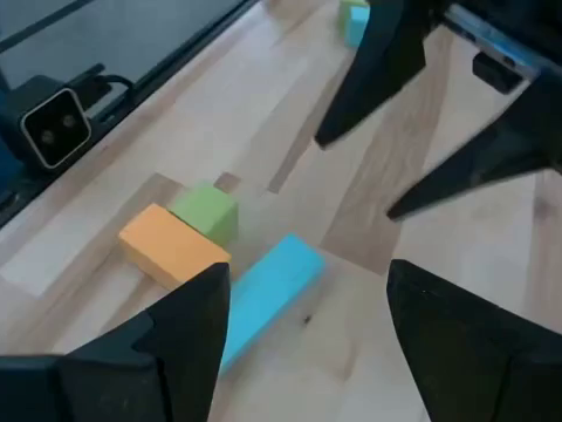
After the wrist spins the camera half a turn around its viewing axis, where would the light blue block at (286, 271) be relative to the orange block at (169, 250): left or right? left
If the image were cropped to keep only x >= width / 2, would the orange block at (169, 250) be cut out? yes
